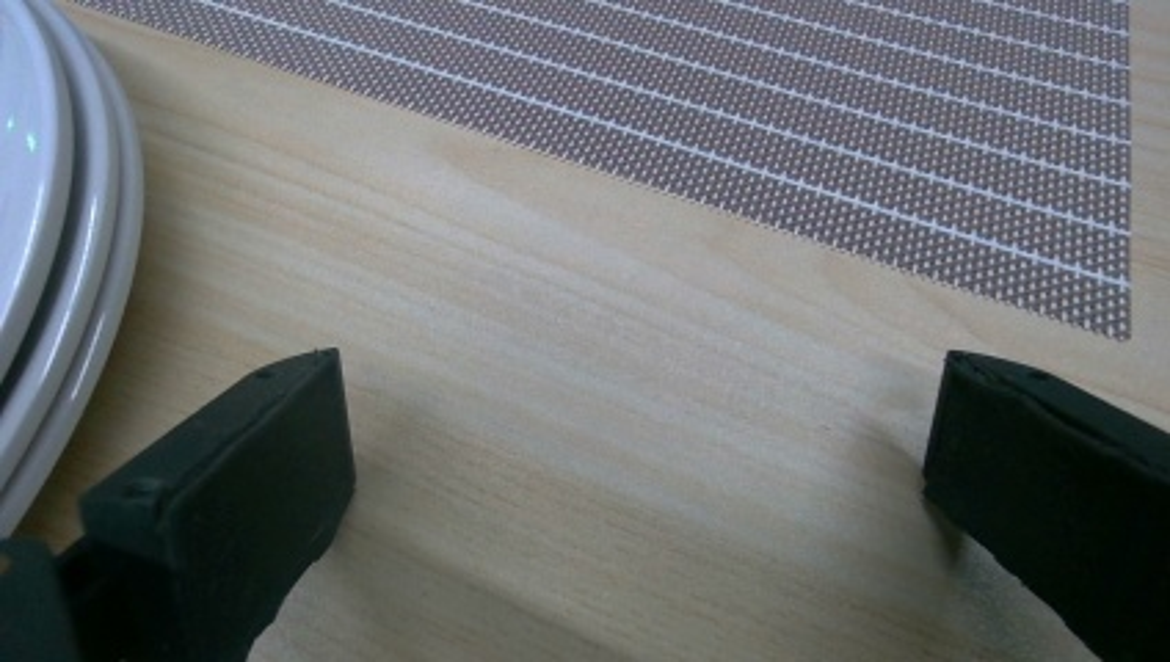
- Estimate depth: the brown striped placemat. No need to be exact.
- 5 inches.
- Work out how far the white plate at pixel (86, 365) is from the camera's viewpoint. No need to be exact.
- 3 inches.
